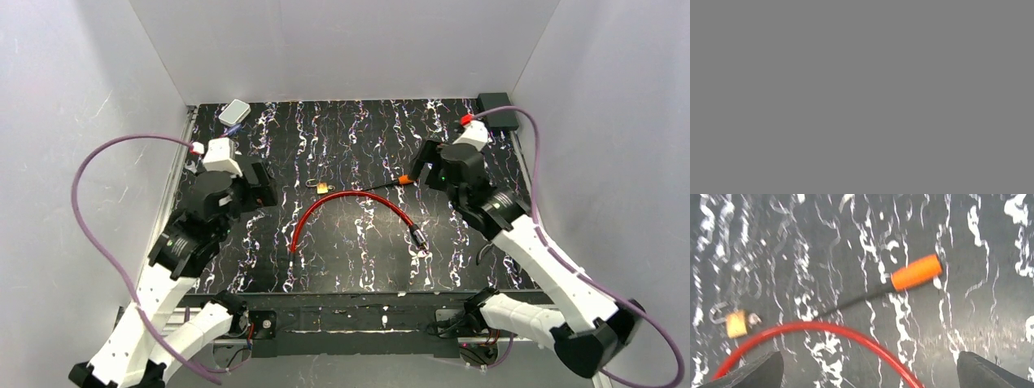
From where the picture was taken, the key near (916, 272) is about 38.3cm away.
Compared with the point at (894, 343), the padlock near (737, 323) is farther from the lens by 6.6cm.
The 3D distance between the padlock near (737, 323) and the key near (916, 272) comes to 26.7cm.
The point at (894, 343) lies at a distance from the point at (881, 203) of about 19.9cm.
